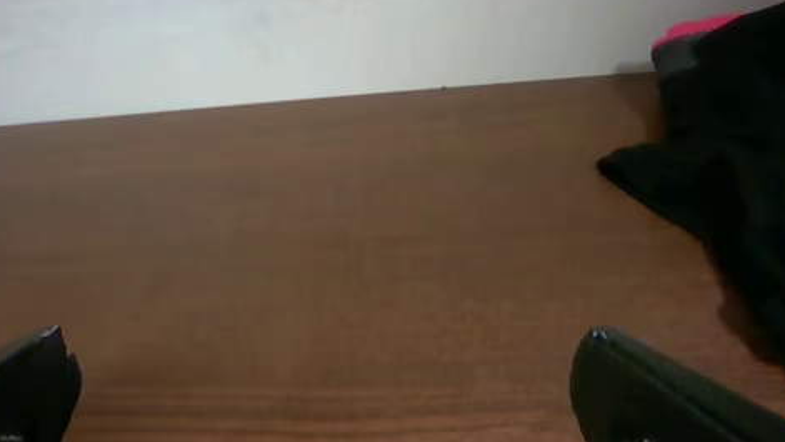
**How far left or right of the fingertips is the dark fabric at pixel (747, 175)?**
right 0.266m

**What is the projected distance from the fingertips to the dark fabric at pixel (747, 175) along the approach direction?**
0.231m

